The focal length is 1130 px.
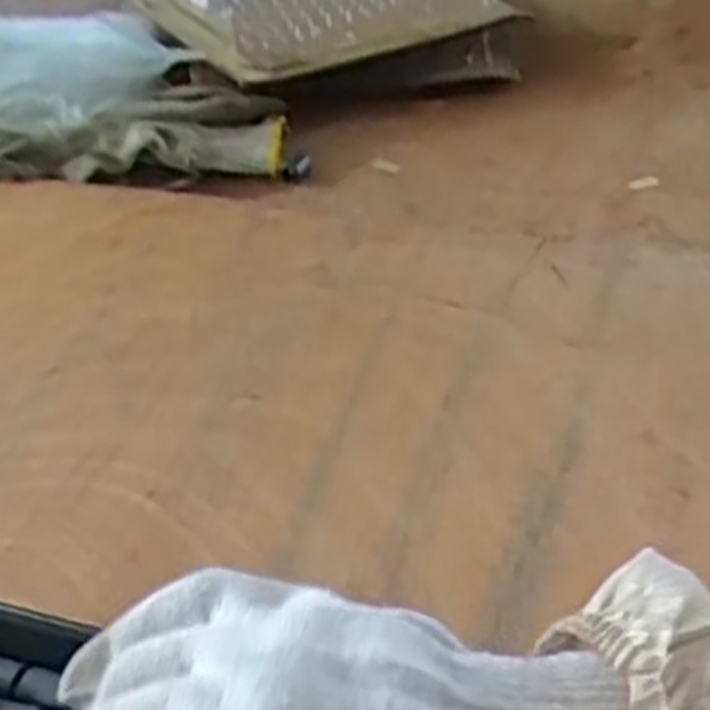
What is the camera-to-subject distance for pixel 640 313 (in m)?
0.56

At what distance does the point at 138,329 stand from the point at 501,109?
39.2cm

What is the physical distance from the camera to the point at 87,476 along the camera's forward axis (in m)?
0.47

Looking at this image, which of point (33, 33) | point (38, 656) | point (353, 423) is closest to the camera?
point (38, 656)

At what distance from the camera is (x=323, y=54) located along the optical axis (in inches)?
33.37

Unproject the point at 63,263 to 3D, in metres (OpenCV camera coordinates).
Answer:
(-0.159, -0.050, 0.625)

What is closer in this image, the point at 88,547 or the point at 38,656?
the point at 38,656

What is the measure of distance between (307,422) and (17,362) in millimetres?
153

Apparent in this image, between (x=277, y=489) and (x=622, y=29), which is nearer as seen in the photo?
(x=277, y=489)

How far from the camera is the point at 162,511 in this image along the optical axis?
1.487 feet

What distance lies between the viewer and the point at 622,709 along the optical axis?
0.26 meters

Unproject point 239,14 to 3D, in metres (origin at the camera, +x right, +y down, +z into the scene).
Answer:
(-0.086, -0.255, 0.862)

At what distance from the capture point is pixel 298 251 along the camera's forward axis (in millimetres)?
628

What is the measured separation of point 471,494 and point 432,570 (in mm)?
45

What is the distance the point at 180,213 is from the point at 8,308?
0.410 ft

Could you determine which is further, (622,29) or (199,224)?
(622,29)

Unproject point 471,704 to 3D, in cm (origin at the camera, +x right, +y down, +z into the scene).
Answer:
(2.7, 8.0, 25.6)

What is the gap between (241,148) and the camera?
760 mm

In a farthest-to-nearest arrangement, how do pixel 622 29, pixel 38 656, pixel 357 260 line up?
1. pixel 622 29
2. pixel 357 260
3. pixel 38 656

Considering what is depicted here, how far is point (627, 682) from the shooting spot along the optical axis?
26.0 cm

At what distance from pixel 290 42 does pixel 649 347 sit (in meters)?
0.43

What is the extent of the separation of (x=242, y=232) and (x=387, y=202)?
3.85 inches

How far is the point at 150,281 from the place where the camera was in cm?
60.4
